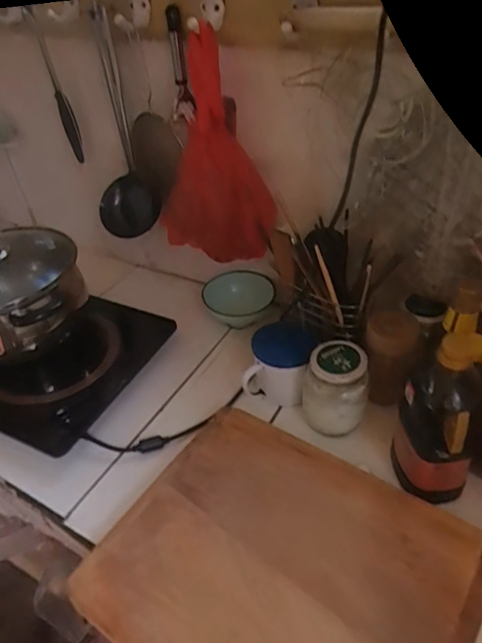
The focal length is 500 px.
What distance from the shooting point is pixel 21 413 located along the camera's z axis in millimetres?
885

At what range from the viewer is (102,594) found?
54.4 centimetres

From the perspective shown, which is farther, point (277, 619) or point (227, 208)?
point (227, 208)

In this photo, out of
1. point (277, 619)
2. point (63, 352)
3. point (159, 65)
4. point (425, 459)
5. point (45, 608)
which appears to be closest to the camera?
point (277, 619)

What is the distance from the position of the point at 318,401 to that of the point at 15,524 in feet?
3.22

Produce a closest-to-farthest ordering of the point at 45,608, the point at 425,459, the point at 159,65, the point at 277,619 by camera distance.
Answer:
1. the point at 277,619
2. the point at 425,459
3. the point at 159,65
4. the point at 45,608

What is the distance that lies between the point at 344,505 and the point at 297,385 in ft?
0.63

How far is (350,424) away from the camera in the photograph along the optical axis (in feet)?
2.23

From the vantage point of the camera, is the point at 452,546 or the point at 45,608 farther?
the point at 45,608

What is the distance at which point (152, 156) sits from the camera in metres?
0.80

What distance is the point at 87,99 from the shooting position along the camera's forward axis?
2.794 ft

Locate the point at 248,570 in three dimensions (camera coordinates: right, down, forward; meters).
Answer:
(0.008, 0.266, 0.536)

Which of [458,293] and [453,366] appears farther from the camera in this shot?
[458,293]

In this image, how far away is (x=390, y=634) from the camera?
0.48 meters

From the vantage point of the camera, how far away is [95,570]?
1.862 feet

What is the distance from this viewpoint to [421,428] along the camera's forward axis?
0.57 meters

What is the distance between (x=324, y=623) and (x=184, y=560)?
160 mm

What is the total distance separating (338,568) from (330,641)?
0.07 m

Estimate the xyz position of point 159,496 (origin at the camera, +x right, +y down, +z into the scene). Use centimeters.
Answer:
(-10.1, 21.6, 61.8)

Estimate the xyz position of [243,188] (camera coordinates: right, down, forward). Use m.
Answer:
(0.004, -0.194, 0.730)

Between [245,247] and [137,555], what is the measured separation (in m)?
0.47

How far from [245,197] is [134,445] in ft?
1.31

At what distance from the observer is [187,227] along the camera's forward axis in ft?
2.45
